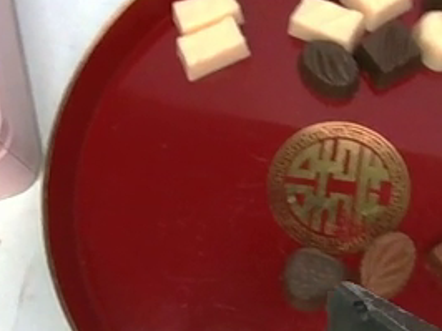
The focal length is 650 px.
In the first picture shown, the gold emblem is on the right.
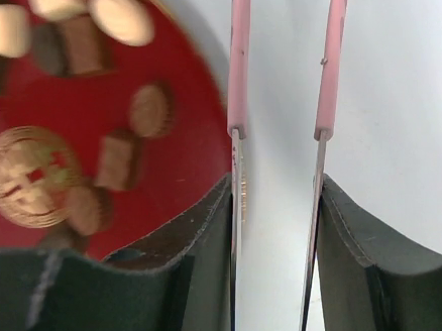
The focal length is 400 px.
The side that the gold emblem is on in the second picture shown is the left.
